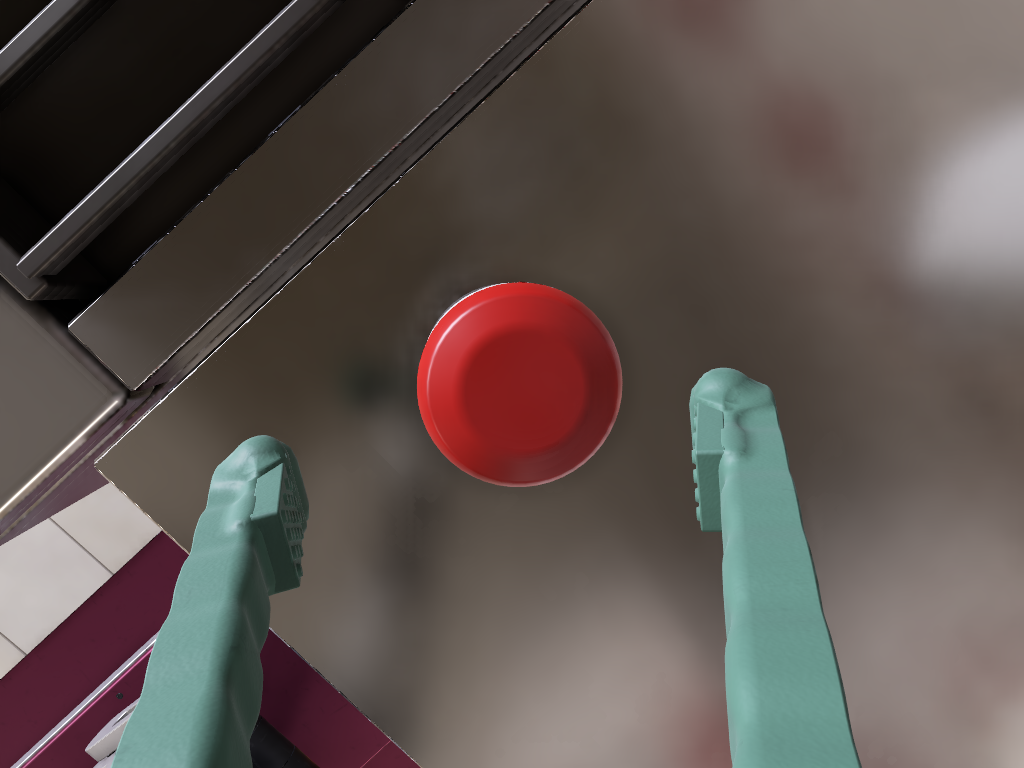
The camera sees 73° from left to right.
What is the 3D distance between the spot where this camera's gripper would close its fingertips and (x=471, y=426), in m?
0.026

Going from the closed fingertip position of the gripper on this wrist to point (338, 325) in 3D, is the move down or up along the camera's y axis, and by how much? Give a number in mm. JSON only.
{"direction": "up", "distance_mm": 37}

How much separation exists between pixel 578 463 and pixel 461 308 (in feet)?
0.189

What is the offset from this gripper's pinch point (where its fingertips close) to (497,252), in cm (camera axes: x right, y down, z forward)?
(-0.1, -6.4, 7.9)

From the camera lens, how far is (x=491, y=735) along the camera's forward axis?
279 mm

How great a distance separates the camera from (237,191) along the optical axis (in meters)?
0.241

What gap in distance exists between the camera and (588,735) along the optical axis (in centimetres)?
28.3

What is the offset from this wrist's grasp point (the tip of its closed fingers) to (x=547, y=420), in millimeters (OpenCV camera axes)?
(14, -5, 26)

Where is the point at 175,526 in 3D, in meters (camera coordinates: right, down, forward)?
(-0.125, 0.053, 0.256)

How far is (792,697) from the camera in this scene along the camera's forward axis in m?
0.074

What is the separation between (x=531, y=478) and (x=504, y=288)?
56mm

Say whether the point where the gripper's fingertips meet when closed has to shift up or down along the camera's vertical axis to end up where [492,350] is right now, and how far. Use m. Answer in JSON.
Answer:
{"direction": "up", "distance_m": 0.025}

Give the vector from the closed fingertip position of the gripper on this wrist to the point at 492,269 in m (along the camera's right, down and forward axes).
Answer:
(-0.003, -0.058, 0.080)

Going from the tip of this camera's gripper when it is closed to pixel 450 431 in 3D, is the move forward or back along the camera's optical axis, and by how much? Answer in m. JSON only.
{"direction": "forward", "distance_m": 0.026}

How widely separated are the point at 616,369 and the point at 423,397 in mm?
57

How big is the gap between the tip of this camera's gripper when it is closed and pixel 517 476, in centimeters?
3.3

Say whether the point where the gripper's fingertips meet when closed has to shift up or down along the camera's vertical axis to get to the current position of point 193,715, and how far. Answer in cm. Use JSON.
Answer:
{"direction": "down", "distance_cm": 2.5}

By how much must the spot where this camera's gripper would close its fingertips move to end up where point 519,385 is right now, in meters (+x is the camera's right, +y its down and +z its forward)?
(0.006, -0.015, 0.024)

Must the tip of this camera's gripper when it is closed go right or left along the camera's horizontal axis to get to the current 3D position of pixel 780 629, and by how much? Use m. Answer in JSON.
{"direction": "right", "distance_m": 0.037}

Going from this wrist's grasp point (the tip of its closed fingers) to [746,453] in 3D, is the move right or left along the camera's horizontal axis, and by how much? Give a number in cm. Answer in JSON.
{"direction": "right", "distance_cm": 4.8}
